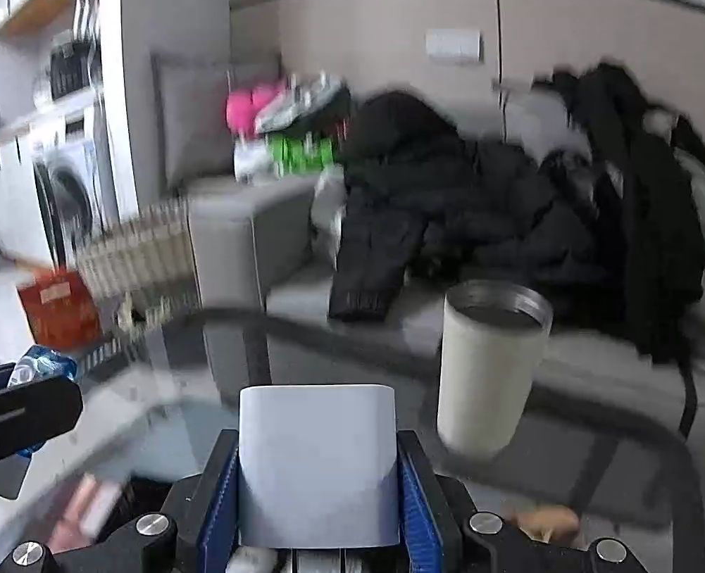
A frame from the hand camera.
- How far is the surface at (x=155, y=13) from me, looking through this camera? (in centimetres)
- 115.3 cm
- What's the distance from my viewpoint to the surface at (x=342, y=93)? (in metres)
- 1.235 m
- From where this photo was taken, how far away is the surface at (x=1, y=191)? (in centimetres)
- 194.1 cm
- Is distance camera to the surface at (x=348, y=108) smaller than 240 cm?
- yes
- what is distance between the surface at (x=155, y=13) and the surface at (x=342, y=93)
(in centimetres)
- 72.6 cm
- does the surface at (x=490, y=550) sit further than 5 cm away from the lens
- yes
